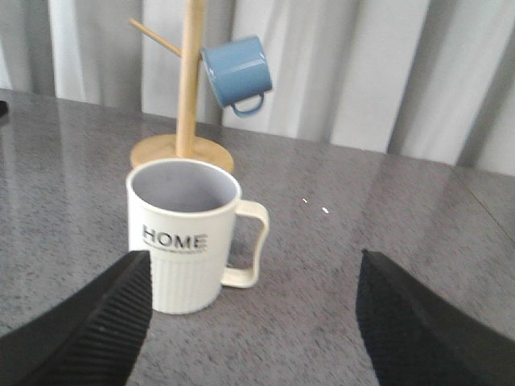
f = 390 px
Within the camera frame, is the cup situated up or down from the wooden mug tree?
down

In this wrist-camera image, is the cup closer to the camera than the wooden mug tree or farther from it?
closer

Is the cup narrow enough for gripper fingers that max out at 6 centimeters? Write 1 for yes and 0 for no.
0

